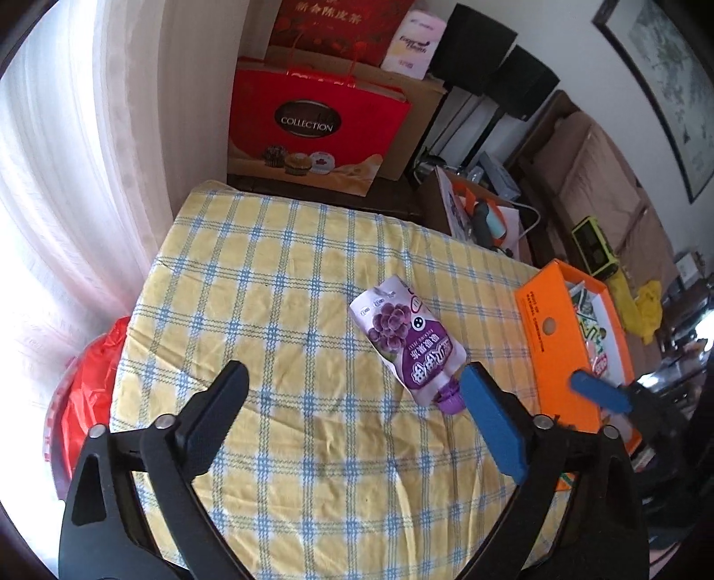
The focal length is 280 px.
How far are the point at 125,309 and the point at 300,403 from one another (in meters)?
0.29

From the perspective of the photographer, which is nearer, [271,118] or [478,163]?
[271,118]

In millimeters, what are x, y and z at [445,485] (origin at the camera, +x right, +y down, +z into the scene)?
(70, 151, 163)

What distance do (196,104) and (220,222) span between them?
14.3 centimetres

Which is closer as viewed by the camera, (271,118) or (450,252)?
(450,252)

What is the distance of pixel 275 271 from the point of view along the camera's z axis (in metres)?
0.22

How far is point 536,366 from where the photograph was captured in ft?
0.81

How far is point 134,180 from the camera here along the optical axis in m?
0.15

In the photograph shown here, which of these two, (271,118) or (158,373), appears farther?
(271,118)

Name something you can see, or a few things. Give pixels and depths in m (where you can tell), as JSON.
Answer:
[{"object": "purple pouch", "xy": [408, 341], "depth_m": 0.201}, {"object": "curtain", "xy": [89, 156]}, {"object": "checked tablecloth", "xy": [267, 286], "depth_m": 0.210}]

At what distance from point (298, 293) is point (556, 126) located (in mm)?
1109

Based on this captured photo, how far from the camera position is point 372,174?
0.53 meters

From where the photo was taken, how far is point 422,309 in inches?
8.32

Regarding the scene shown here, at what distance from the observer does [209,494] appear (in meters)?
0.12

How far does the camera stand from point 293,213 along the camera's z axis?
0.25m

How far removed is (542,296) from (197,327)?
33.3cm

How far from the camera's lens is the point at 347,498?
0.473 feet

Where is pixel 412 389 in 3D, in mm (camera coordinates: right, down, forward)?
(40, 71, 180)
